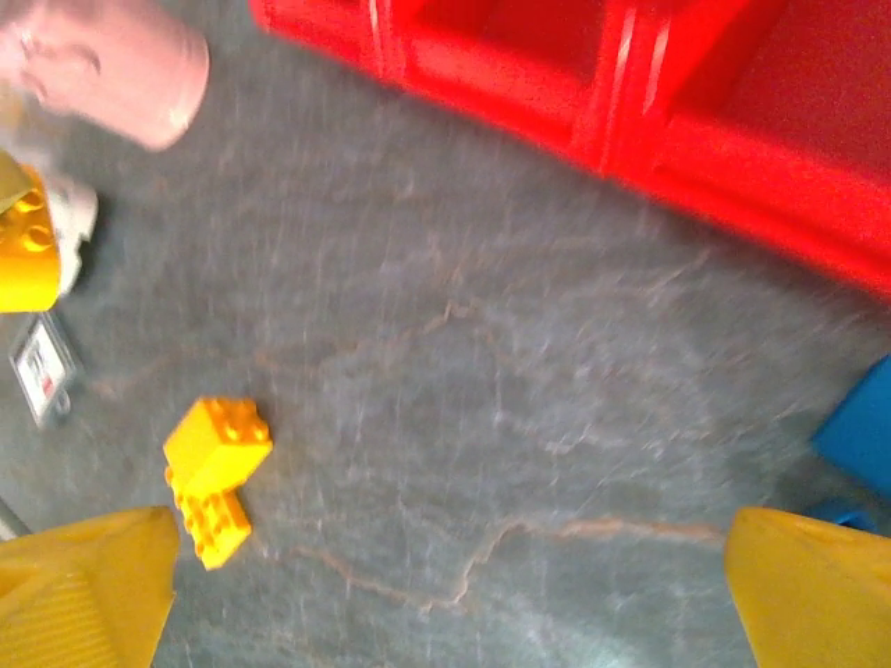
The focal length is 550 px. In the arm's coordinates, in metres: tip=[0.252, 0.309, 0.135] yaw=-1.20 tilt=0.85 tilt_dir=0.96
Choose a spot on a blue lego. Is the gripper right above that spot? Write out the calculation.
Blue lego: at (852, 439)
Going straight down, the gripper lands at: (631, 491)
Offset right in the picture ≈ 0.065 m
Offset up in the picture ≈ 0.016 m
Picture right, in the arm's axes = (cos(yaw), sin(yaw)) = (cos(-1.20), sin(-1.20)) = (0.362, -0.932)
Picture up, in the arm's axes = (-sin(yaw), cos(yaw)) = (0.932, 0.362)
Move = offset right × picture right + offset up × picture up = 0.065 × (0.362, -0.932) + 0.016 × (0.932, 0.362) = (0.038, -0.055) m
New position = tip + move = (0.252, 0.309) + (0.038, -0.055) = (0.290, 0.254) m
Length of the move = √(0.038² + (-0.055)²) = 0.067 m
Lined up (within 0.02 m)? 0.067 ≥ 0.02, so no
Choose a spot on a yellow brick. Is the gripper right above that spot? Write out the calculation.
Yellow brick: at (217, 446)
Going straight down, the gripper lands at: (631, 491)
Offset right in the picture ≈ -0.185 m
Offset up in the picture ≈ 0.016 m
Picture right, in the arm's axes = (cos(yaw), sin(yaw)) = (cos(-1.20), sin(-1.20)) = (0.362, -0.932)
Picture up, in the arm's axes = (-sin(yaw), cos(yaw)) = (0.932, 0.362)
Move = offset right × picture right + offset up × picture up = -0.185 × (0.362, -0.932) + 0.016 × (0.932, 0.362) = (-0.052, 0.178) m
New position = tip + move = (0.252, 0.309) + (-0.052, 0.178) = (0.200, 0.487) m
Length of the move = √((-0.052)² + 0.178²) = 0.185 m
Lined up (within 0.02 m)? 0.185 ≥ 0.02, so no
